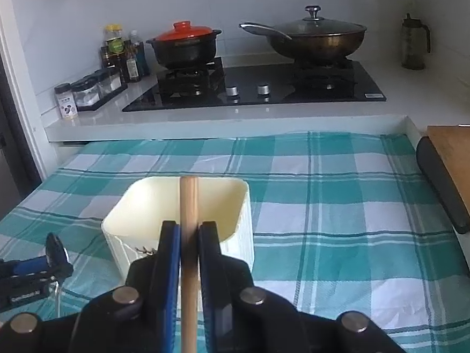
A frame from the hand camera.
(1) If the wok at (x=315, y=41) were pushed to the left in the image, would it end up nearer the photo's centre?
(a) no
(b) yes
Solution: (b)
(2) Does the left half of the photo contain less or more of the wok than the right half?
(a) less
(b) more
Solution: (a)
